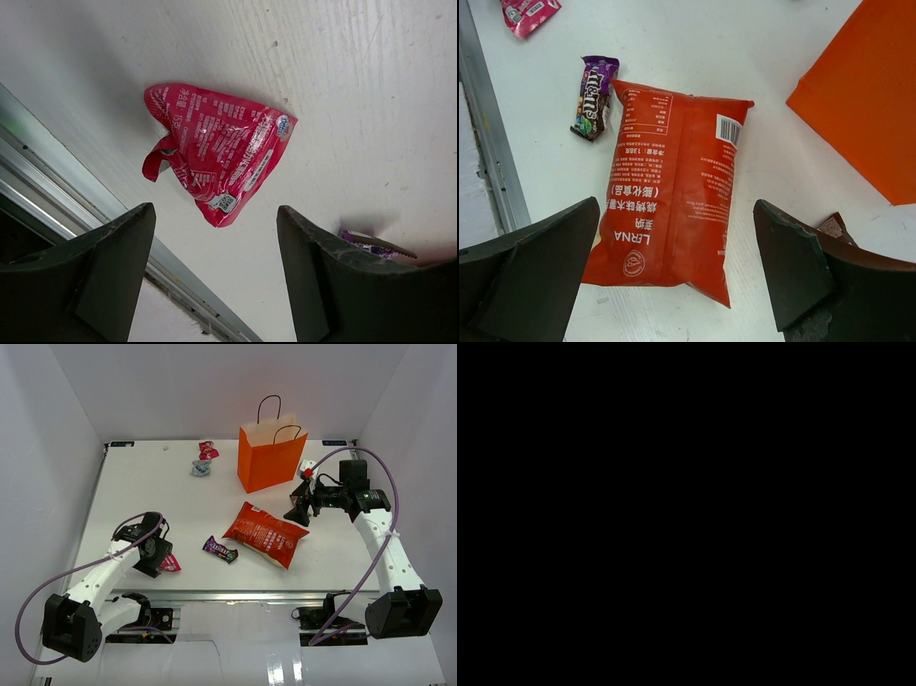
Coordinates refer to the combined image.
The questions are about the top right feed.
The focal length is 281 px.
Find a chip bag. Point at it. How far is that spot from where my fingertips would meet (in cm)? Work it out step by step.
Where the fingertips would meet: at (675, 206), depth ≈ 14.9 cm
Chip bag: at (669, 189), depth ≈ 28.8 cm
Forward = object depth - fingertip depth = 28.8 - 14.9 = 13.9 cm
Right of the fingertips ≈ -1.2 cm
Down from the fingertips ≈ -0.2 cm
Distance = sqrt(forward^2 + right^2 + down^2) = sqrt(13.9^2 + (-1.2)^2 + (-0.2)^2) = 14.0 cm
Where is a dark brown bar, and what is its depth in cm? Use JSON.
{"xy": [831, 227], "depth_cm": 35.9}
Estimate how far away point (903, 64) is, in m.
0.24
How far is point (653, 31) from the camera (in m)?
0.43
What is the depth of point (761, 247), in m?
0.14
